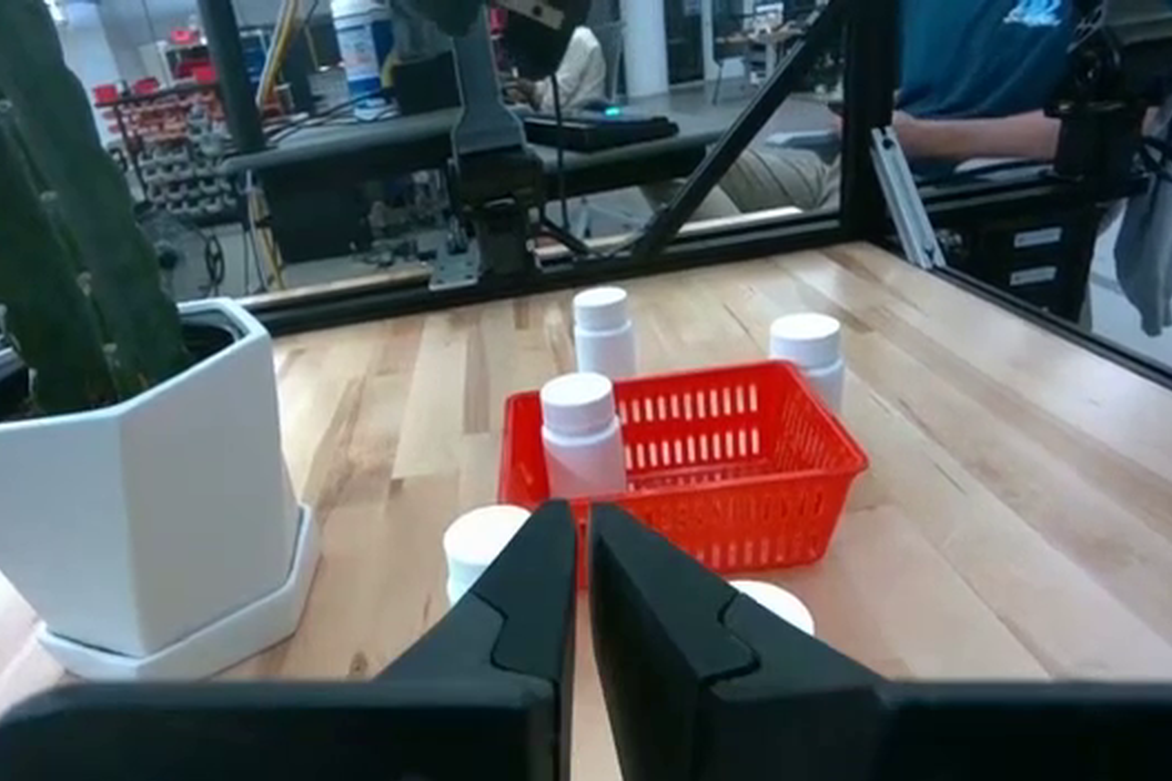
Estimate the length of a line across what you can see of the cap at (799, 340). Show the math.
Actual span ~ 3.6 cm
Opposite edges: (771, 340), (840, 340)
Span in pixels = 840 - 771 = 69 px
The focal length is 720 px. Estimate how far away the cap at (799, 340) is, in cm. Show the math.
Depth = focal length * actual span / span in pixels = 720 * 3.6 / 69 = 37.6 cm
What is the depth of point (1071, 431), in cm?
39.1
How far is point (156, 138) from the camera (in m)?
3.326
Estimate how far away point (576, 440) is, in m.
0.336
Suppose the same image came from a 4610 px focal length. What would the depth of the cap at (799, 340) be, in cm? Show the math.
Depth = focal length * actual span / span in pixels = 4610 * 3.6 / 69 = 240.5 cm
